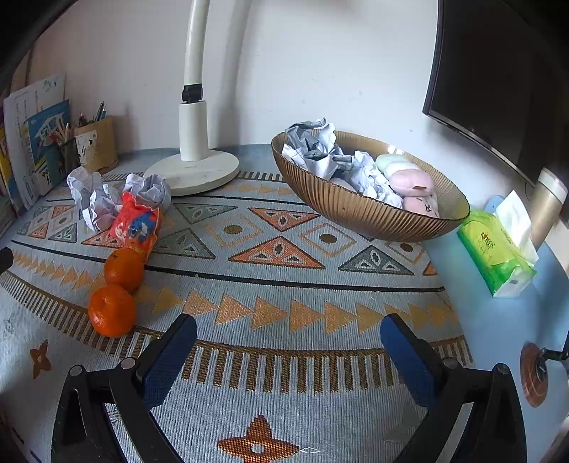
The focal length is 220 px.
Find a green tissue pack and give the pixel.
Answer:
[496,251]

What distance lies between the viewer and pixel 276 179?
0.321m

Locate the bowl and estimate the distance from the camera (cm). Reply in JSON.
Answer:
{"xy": [355, 208], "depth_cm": 16.8}

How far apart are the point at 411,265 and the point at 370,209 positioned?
0.101 meters

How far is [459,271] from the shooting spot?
0.712 feet

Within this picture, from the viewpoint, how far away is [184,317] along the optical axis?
0.092m

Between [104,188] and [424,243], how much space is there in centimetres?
41.6

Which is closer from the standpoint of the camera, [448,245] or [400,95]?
[448,245]

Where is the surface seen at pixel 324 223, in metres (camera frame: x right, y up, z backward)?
(0.043, 0.034, -0.250)

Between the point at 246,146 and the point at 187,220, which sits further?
the point at 246,146

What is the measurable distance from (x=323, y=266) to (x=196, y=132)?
0.283 metres

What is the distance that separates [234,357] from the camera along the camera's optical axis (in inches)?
5.11

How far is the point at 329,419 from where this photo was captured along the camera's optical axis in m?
0.104

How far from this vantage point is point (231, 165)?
1.008ft

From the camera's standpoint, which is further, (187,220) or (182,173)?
(182,173)

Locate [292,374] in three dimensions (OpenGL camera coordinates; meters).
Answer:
(0.003, -0.078, -0.126)

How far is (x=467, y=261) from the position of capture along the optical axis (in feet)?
0.775

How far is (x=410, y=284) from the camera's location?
19.4cm

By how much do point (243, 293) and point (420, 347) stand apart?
0.132 metres
